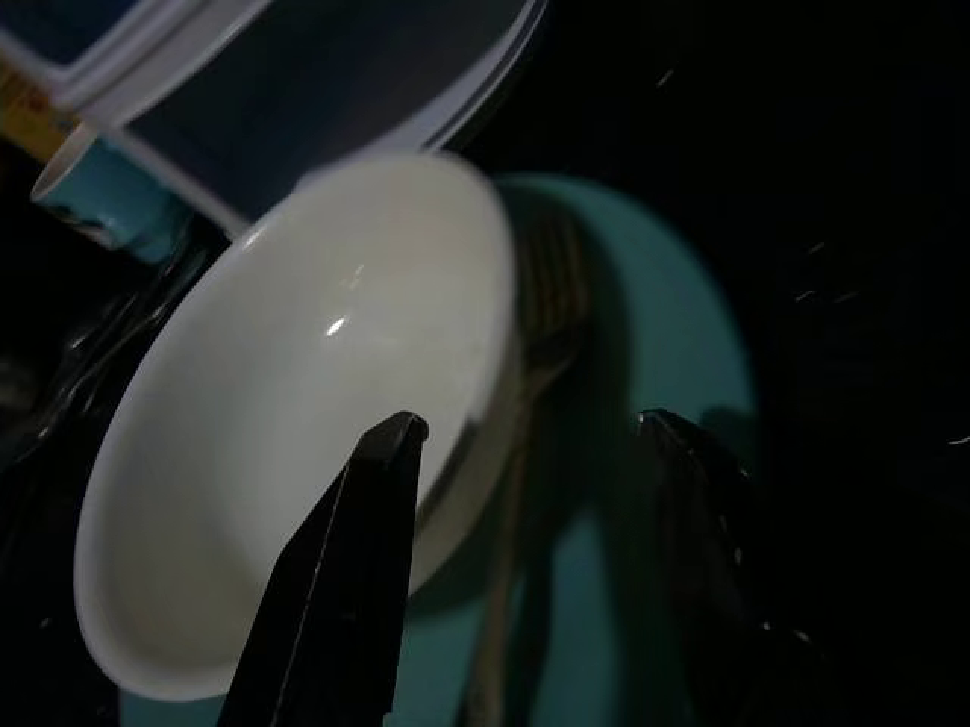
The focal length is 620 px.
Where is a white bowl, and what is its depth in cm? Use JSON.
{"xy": [303, 426], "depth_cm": 20.6}
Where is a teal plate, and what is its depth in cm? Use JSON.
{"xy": [669, 335], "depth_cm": 15.7}
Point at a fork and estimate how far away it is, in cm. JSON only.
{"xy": [552, 355], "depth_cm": 16.2}
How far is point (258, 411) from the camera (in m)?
0.211
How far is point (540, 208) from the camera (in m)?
0.204
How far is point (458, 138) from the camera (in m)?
0.262
